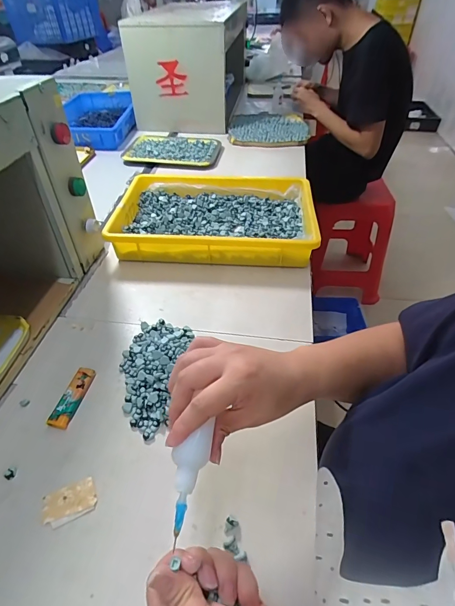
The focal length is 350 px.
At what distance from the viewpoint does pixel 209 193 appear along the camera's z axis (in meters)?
0.757

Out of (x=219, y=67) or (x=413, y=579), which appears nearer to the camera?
(x=413, y=579)

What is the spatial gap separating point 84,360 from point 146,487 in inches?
7.62

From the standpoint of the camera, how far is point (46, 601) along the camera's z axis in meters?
0.294

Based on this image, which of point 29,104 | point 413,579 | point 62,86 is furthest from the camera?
point 62,86

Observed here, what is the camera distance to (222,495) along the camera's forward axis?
34.5 centimetres

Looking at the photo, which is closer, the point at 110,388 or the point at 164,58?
the point at 110,388

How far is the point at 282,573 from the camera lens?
30.7cm

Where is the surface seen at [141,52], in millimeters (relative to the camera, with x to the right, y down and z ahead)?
(-247, -723, 1006)

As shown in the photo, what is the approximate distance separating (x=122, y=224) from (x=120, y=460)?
1.402 feet

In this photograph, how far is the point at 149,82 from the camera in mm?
1075

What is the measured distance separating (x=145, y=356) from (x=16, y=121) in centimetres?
32.5

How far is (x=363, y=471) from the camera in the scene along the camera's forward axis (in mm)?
269

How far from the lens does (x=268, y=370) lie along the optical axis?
0.907ft

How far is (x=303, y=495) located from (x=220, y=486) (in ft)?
0.273

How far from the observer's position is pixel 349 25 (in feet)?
3.540

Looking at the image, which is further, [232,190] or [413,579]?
[232,190]

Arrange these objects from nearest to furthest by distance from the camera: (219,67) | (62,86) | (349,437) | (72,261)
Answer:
(349,437), (72,261), (219,67), (62,86)

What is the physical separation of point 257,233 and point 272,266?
0.260 ft

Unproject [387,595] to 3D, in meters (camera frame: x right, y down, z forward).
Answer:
(0.100, 0.183, 0.218)

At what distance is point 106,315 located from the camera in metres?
0.538

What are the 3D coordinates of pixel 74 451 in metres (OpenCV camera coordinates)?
(-0.167, 0.162, 0.380)

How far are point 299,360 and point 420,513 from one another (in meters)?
0.134
